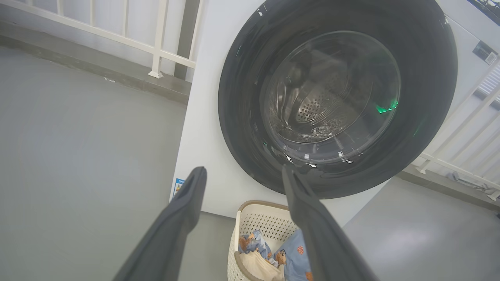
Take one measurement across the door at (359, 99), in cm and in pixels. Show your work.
Actual size ≈ 47.8 cm
Edges: (218, 99), (452, 99)
Apparent size = 452 − 218 = 234 px
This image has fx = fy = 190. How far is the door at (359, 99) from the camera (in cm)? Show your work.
Depth = focal length × actual size / apparent size = 190 × 47.8 / 234 = 38.8 cm
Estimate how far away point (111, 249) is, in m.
0.47
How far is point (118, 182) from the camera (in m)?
0.62
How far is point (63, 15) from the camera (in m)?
1.07
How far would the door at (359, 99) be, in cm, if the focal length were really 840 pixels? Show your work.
Depth = focal length × actual size / apparent size = 840 × 47.8 / 234 = 171.6 cm
